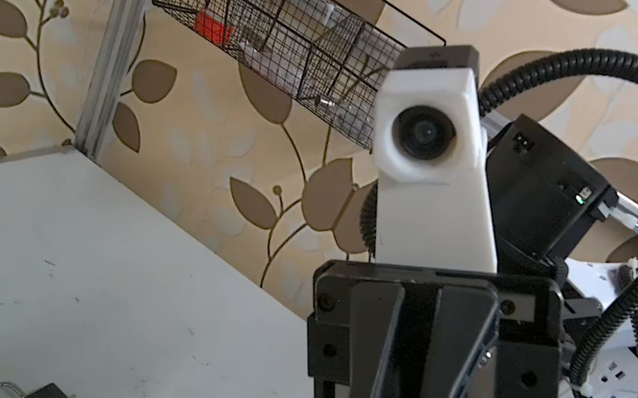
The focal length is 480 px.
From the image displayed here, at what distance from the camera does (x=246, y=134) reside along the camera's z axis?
0.833m

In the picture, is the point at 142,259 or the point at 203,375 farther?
the point at 142,259

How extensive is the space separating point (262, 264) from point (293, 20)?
395 mm

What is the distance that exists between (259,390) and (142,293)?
0.204 m

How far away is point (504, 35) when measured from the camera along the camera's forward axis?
64.9 centimetres

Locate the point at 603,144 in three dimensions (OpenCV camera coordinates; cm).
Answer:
(39.4, -7.0, 62.9)

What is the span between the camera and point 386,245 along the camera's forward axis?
188mm

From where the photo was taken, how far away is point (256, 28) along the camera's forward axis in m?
0.691

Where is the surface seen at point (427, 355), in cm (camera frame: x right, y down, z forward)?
(3.4, 4.6, 14.4)

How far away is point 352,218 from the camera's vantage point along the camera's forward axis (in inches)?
31.23

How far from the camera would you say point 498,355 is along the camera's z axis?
18.1cm

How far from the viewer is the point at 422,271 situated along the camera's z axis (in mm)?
181

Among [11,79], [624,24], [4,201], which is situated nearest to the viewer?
[624,24]

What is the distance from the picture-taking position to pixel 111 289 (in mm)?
648

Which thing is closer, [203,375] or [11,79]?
[203,375]

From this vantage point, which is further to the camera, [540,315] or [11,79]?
[11,79]

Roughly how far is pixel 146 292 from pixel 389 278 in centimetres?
56.8

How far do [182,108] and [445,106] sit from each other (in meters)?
0.774

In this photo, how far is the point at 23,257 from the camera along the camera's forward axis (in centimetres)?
62.6

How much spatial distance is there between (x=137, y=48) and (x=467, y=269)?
835mm

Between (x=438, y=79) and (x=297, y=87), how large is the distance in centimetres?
49.2

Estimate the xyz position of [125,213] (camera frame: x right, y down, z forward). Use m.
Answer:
(-0.308, 0.024, 0.795)

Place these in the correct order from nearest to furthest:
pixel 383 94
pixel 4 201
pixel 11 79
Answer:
pixel 383 94 < pixel 4 201 < pixel 11 79
